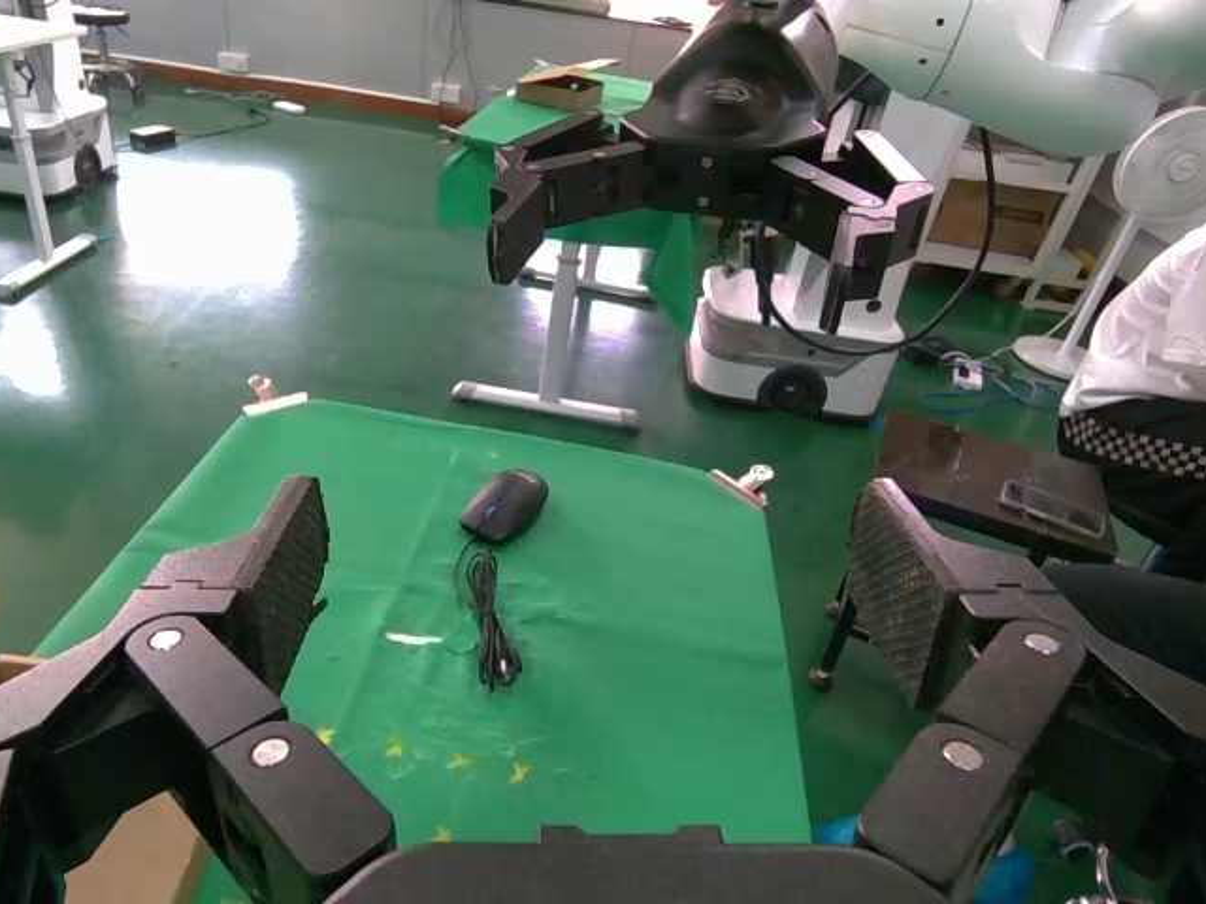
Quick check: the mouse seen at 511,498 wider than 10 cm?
No

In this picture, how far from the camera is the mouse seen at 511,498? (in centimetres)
76.7

